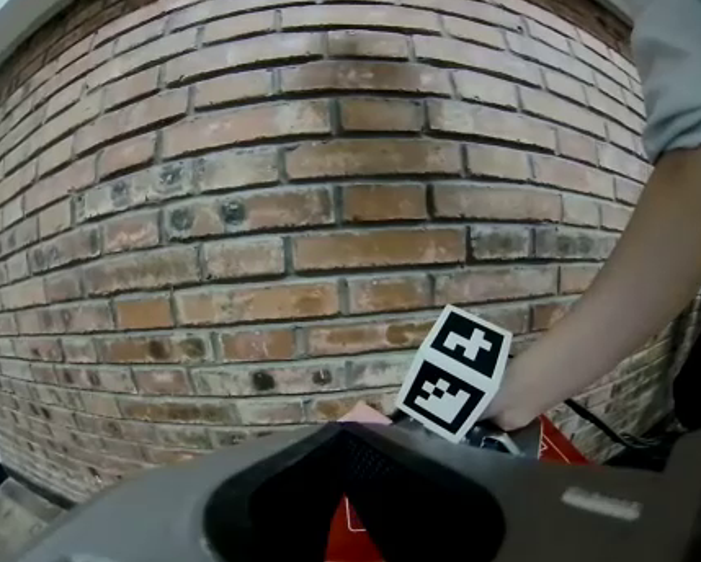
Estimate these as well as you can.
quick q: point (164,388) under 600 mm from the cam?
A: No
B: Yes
B: Yes
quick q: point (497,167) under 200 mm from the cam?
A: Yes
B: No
B: No
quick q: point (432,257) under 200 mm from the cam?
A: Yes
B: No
B: No
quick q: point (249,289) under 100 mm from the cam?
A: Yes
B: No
B: No
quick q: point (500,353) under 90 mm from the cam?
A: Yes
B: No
B: No
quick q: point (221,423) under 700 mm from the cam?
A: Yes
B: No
A: Yes
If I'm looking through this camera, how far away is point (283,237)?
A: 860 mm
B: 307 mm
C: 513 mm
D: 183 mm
B: 307 mm
